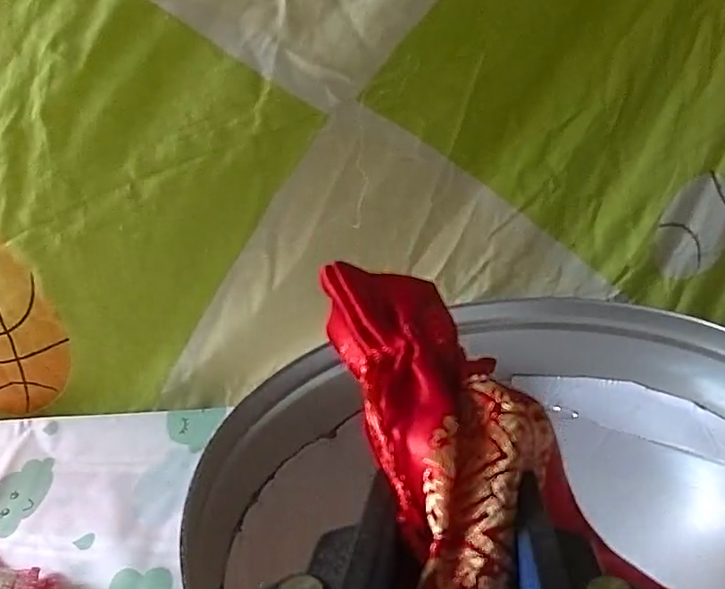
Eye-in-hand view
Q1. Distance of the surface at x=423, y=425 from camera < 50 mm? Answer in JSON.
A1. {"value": false}

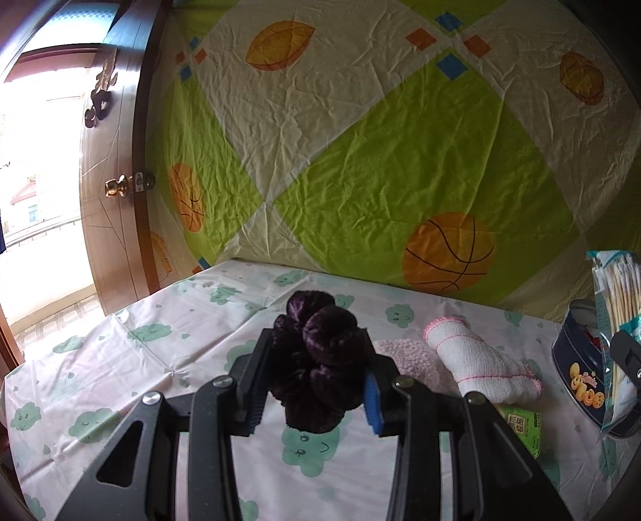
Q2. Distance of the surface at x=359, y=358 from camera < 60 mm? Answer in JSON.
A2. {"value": false}

